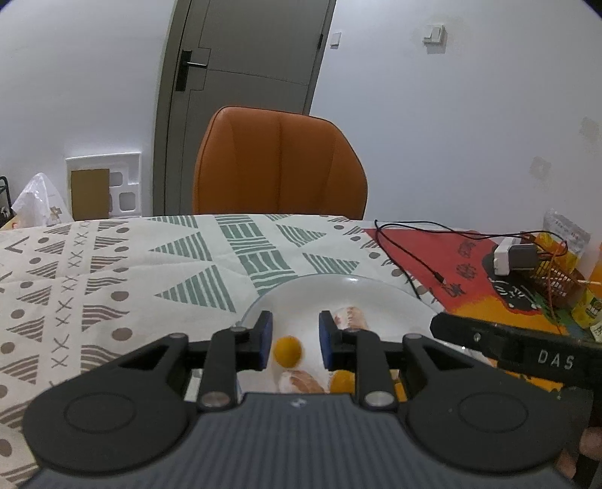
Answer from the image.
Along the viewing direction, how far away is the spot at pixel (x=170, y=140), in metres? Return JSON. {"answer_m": 1.32}
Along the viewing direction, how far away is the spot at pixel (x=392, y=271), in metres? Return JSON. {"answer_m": 0.36}
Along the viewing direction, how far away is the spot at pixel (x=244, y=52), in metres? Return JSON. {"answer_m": 1.21}
